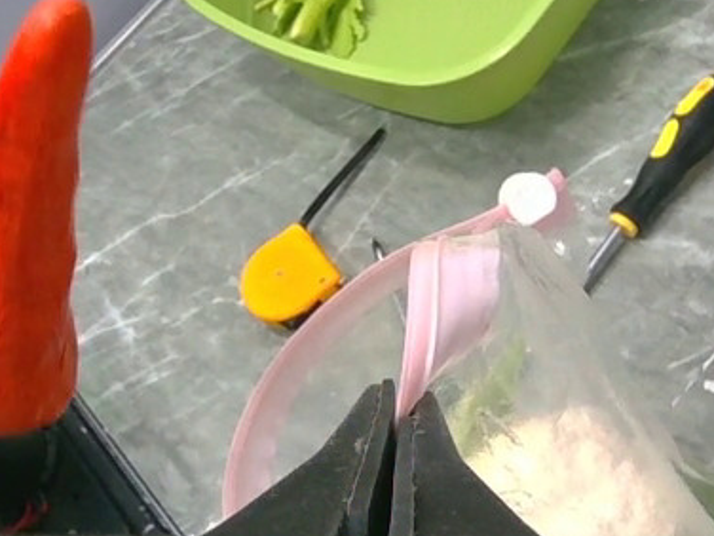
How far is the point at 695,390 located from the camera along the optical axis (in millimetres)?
399

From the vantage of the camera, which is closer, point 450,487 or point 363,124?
point 450,487

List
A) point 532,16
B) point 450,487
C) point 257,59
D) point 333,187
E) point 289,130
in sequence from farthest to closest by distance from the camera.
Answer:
1. point 257,59
2. point 289,130
3. point 333,187
4. point 532,16
5. point 450,487

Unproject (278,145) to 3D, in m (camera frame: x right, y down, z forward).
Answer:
(-0.053, -0.083, 0.576)

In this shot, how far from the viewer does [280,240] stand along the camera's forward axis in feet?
1.681

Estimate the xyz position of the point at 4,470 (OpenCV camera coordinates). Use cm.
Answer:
(-20.2, 11.7, 48.9)

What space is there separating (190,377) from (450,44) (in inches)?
10.78

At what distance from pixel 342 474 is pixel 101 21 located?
70.3 cm

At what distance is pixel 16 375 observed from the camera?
240 millimetres

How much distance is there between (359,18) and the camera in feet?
1.928

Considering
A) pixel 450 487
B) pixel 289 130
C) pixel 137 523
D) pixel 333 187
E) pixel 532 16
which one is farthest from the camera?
pixel 289 130

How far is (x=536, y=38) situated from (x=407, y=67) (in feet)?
0.411

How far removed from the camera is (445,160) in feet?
1.693

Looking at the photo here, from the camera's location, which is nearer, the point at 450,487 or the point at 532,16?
the point at 450,487

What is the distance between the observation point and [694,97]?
1.428ft

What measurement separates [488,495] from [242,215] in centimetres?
48.3

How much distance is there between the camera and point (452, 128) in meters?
0.524

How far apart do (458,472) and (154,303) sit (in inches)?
19.02

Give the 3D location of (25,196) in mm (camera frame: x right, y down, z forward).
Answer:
(-79, -17, 205)

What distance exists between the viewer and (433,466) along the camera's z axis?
0.101m

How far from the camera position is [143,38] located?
2.230ft

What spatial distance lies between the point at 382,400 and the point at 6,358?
0.142 metres

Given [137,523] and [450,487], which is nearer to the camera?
[450,487]
